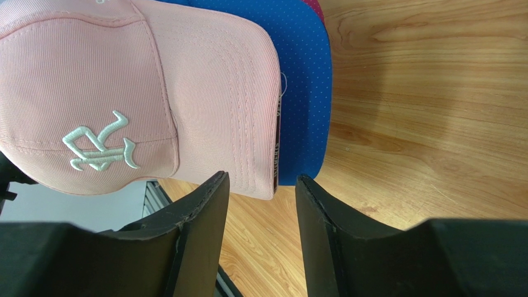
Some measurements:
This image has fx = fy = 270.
The pink cap at pixel [140, 78] lies roughly 97 millimeters from the fingertips.
